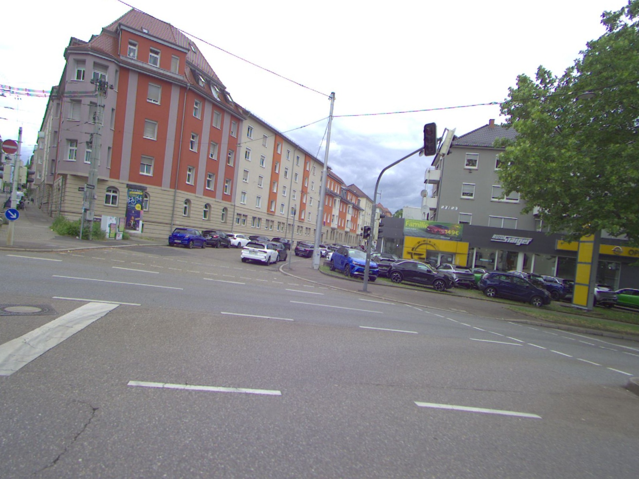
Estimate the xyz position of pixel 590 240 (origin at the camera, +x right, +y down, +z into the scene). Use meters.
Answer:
(16.82, 0.07, 25.20)

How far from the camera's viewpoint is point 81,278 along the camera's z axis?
387 inches

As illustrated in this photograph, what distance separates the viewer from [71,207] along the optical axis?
33.3 m

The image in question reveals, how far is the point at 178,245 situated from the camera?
98.0 ft

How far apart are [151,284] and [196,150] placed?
3292 cm

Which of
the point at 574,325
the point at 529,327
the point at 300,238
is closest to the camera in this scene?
the point at 529,327

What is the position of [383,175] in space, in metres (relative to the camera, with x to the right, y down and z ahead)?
(2.85, -2.77, 17.95)

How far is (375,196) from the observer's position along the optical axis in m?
18.3

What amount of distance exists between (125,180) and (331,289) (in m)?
26.6

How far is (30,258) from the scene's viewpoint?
12.2 meters

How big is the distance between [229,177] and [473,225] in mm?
27370

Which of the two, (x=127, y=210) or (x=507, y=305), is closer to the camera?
(x=507, y=305)

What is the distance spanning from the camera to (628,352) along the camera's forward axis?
1287 centimetres

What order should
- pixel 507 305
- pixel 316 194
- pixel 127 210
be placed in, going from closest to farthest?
pixel 507 305 → pixel 127 210 → pixel 316 194

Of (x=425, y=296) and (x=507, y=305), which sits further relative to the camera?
(x=507, y=305)

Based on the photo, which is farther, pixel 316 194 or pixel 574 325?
pixel 316 194

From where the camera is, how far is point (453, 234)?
115 ft

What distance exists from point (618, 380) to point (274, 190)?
52754 millimetres

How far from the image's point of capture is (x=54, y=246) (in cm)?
1579

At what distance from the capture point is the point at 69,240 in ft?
65.0

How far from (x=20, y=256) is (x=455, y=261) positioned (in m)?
31.5

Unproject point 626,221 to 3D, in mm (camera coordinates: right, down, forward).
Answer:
(14843, -841, 19704)

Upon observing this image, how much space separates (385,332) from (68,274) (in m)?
8.29
